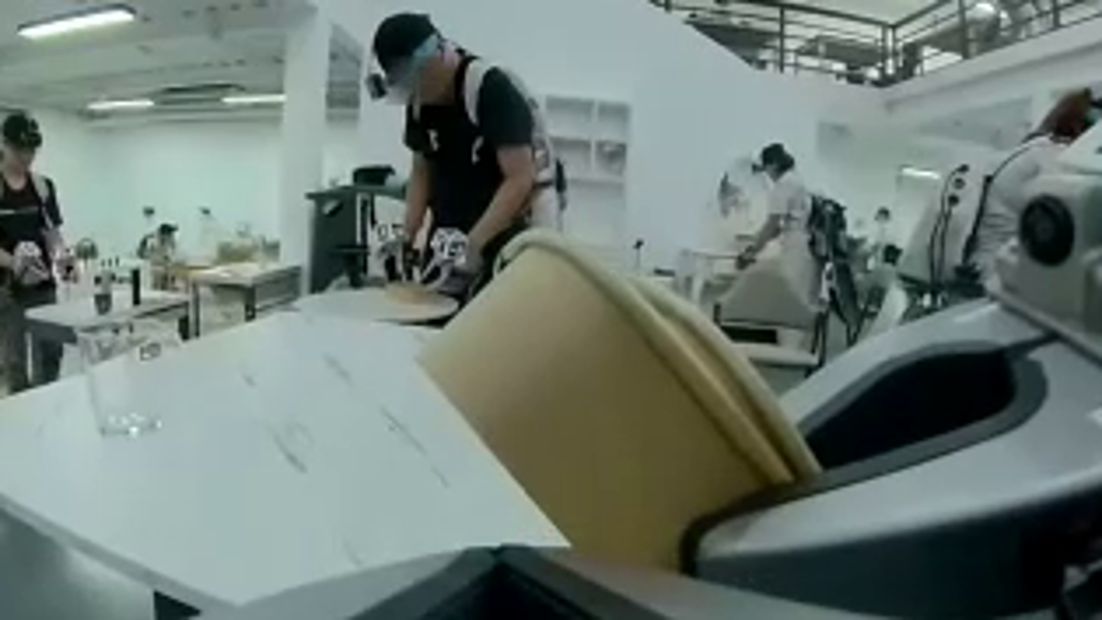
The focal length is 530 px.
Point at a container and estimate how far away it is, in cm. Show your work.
Pixel: (592, 411)
Endpoints: (522, 483), (713, 324)
Size in the image = √((713 - 522)² + (483 - 324)²) = 249 px
Actual size ≈ 5.9 cm
Distance = focal length · actual size / size in the image = 530 · 5.9 / 249 = 12.6 cm
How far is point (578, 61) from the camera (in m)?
4.023
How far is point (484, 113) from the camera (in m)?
1.535
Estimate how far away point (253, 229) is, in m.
6.141
